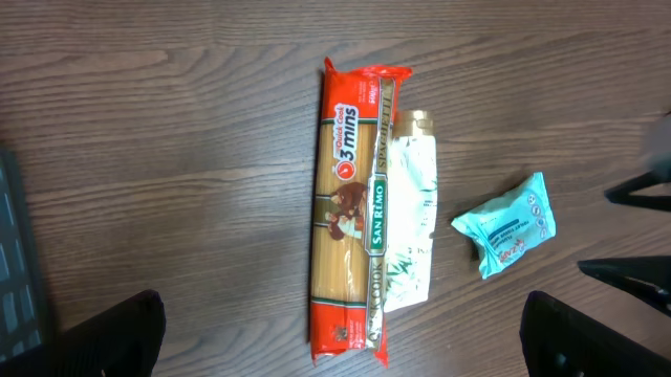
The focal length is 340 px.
[request] Check if the point at 420,301 is closer to camera than the point at 386,240.
(A) Yes (B) No
[reply] B
[request] In three-dimensional space, how far apart are the point at 166,275 and the point at 576,340?
(A) 343 mm (B) 75 mm (C) 207 mm (D) 125 mm
[reply] A
[request] Is it more than 300 mm from the camera to the point at 521,256?
(A) No (B) Yes
[reply] B
[request] I'd like the distance from the camera to the point at 576,340.
(A) 69 mm (B) 129 mm
[reply] A
[request] Which of the point at 166,275 and the point at 441,261 is the camera farther from?
(A) the point at 441,261 (B) the point at 166,275
[reply] A
